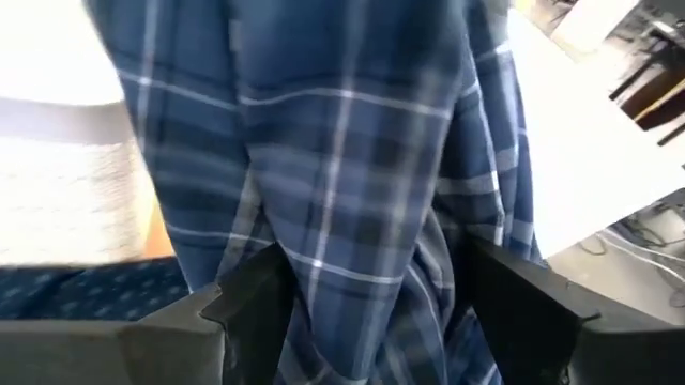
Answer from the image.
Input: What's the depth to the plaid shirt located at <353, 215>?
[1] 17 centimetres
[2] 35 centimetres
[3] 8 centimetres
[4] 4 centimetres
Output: 3
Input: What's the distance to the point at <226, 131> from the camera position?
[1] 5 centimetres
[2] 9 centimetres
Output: 2
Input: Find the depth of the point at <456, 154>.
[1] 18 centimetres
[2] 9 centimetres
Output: 2
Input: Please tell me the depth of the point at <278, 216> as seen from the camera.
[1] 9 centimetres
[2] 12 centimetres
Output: 1
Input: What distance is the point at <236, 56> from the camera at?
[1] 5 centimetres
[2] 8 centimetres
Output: 2
